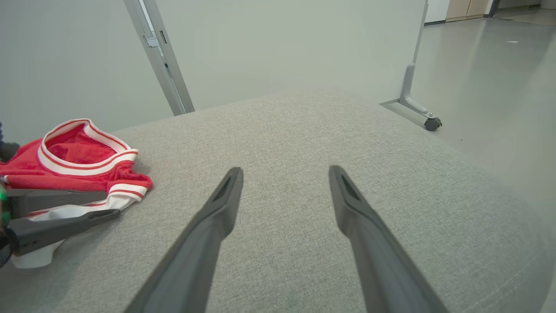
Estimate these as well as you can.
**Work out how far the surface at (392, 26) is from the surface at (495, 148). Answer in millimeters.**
About 708 mm.

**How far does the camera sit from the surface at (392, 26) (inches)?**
Approximately 32.8 in.

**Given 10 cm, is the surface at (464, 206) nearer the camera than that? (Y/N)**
N

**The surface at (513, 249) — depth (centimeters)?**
I'd say 17.2 cm.

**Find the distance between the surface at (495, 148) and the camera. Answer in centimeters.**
Maybe 92.3 cm.

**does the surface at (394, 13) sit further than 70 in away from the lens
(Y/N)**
N

